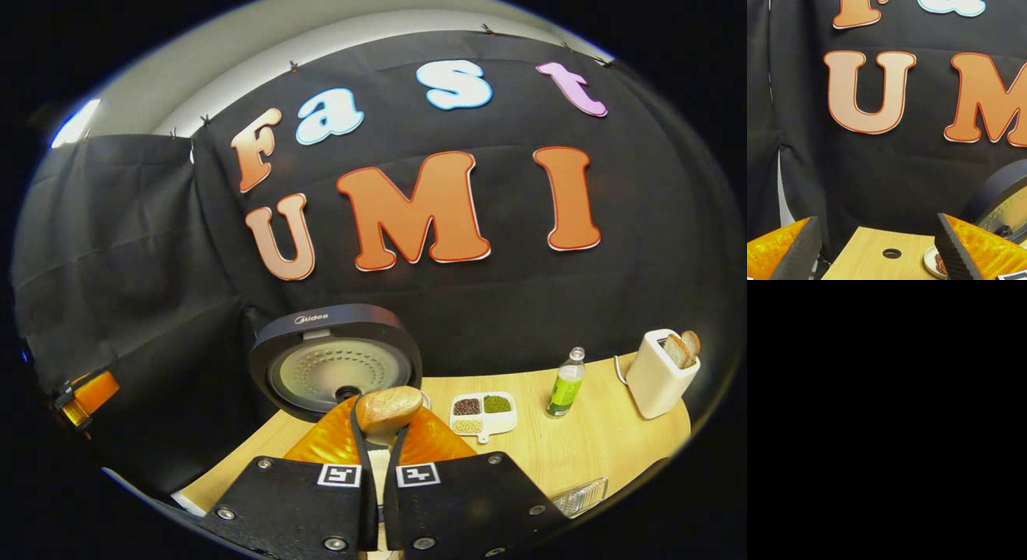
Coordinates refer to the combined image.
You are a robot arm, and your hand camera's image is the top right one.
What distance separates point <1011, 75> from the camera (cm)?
About 70.6 centimetres.

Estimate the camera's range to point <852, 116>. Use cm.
About 86.9 centimetres.

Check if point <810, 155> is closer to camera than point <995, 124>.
No.

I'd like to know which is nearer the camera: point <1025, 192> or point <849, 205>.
Point <1025, 192>.

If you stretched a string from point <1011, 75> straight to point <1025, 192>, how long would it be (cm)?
About 51.7 centimetres.

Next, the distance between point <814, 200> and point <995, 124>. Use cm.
About 82.5 centimetres.

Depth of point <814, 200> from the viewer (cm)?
About 105.1 centimetres.

